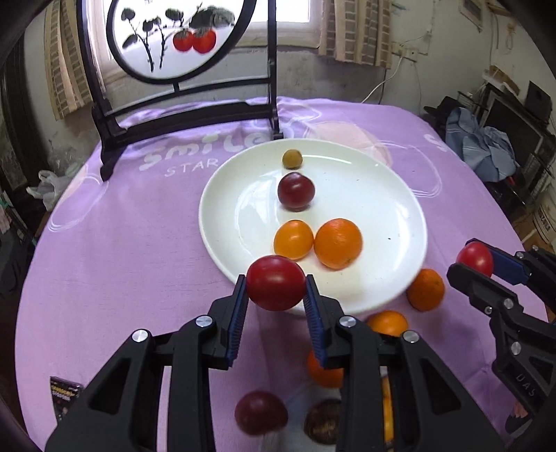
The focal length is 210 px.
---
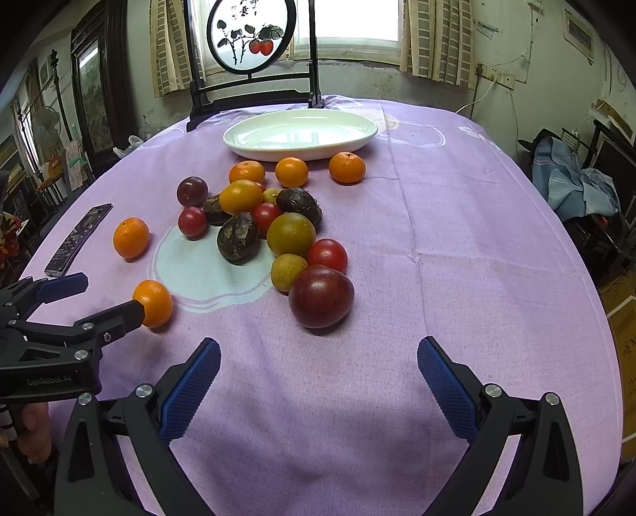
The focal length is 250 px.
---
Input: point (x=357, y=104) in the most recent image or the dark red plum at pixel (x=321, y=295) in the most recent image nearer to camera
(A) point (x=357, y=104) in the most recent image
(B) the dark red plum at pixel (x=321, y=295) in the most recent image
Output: (B) the dark red plum at pixel (x=321, y=295) in the most recent image
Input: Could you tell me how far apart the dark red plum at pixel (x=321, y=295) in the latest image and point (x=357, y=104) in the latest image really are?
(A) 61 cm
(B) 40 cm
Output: (A) 61 cm
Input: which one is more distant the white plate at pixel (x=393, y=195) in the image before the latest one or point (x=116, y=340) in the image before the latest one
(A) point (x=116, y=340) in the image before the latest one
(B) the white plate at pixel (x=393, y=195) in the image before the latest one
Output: (B) the white plate at pixel (x=393, y=195) in the image before the latest one
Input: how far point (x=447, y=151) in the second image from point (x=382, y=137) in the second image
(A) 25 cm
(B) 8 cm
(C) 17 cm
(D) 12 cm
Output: (D) 12 cm
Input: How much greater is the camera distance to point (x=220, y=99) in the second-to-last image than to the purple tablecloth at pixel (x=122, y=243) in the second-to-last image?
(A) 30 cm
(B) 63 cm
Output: (B) 63 cm
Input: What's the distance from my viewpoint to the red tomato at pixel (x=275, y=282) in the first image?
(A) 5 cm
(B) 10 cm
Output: (B) 10 cm
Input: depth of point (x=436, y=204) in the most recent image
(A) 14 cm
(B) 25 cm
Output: (B) 25 cm
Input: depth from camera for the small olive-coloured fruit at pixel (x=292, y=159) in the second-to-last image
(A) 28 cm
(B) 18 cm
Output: (A) 28 cm
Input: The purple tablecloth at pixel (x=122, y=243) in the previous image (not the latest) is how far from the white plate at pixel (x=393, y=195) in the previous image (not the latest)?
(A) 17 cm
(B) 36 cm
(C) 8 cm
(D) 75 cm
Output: (B) 36 cm
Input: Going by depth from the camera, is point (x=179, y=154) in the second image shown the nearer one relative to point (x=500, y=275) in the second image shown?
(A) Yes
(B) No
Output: (B) No
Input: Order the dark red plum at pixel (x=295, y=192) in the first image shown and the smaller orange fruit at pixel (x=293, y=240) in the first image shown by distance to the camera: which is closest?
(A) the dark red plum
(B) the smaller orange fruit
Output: (B) the smaller orange fruit
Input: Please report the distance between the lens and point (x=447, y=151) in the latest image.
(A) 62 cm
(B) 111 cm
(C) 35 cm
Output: (C) 35 cm
